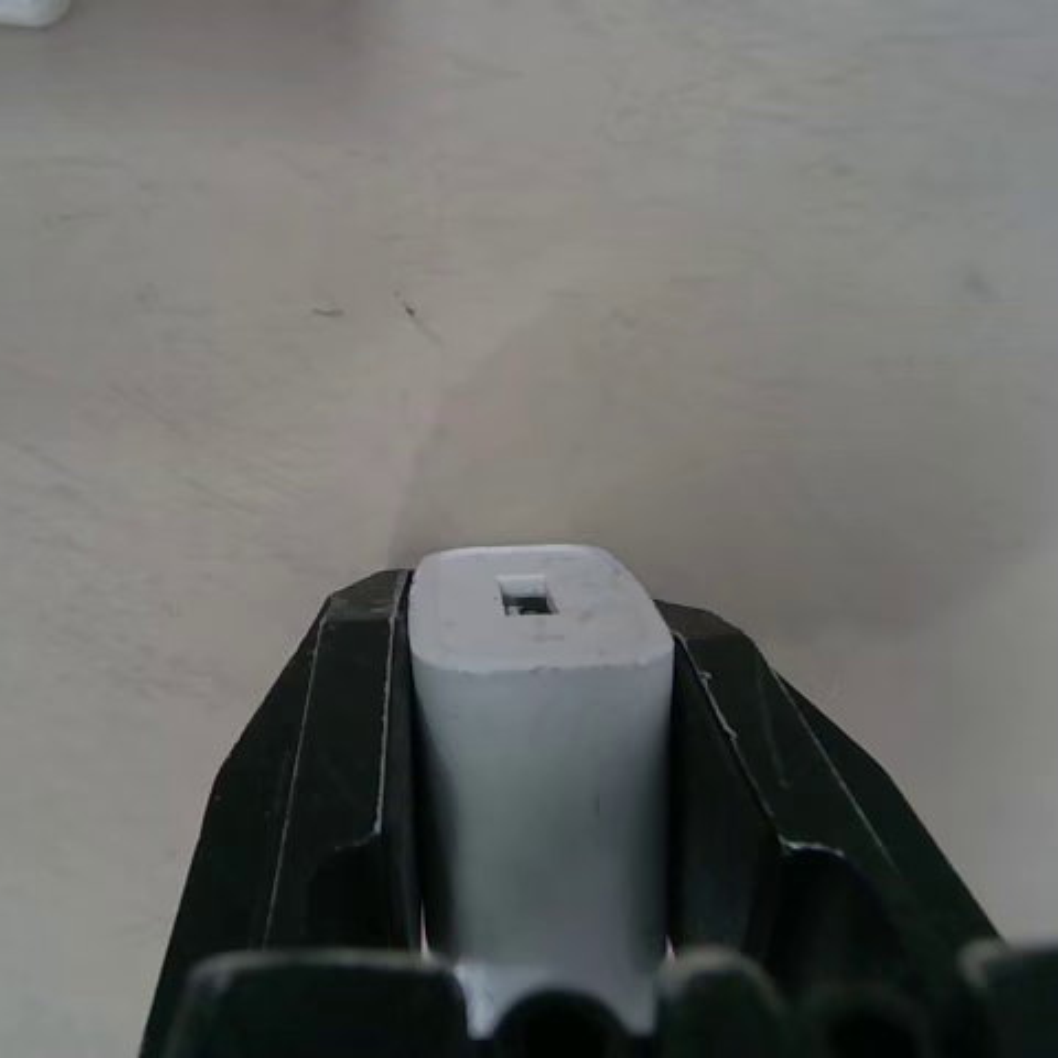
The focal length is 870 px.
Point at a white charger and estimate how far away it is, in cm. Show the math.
Pixel: (538, 644)
Endpoints: (426, 792), (664, 786)
Size in the image = sqrt((664 - 426)^2 + (792 - 786)^2) = 238 px
True size ≈ 2.0 cm
Depth = focal length * true size / size in the image = 870 * 2.0 / 238 = 7.3 cm
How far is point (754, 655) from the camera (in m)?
0.08
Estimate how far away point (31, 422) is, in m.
0.10
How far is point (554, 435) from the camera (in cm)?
9.4
